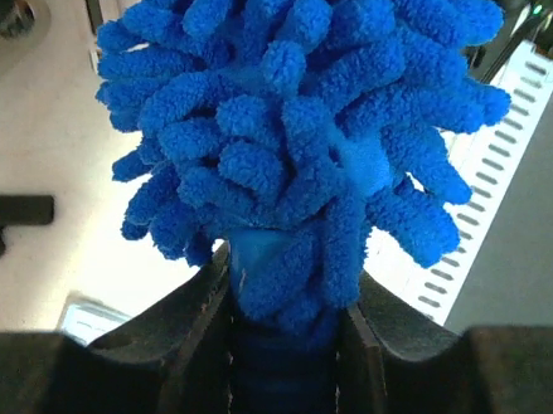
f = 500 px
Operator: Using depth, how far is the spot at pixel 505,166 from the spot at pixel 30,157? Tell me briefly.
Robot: Roughly 33.5 cm in a straight line.
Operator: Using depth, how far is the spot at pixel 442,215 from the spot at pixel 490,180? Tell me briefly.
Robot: Roughly 28.0 cm in a straight line.
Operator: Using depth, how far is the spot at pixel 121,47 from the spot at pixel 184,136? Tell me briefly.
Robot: Roughly 3.1 cm in a straight line.
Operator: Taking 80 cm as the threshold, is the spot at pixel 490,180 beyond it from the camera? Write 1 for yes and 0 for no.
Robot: 0
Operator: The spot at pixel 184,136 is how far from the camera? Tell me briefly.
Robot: Close to 9.7 cm.
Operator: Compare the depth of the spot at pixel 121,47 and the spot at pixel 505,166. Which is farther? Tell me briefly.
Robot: Farther: the spot at pixel 505,166
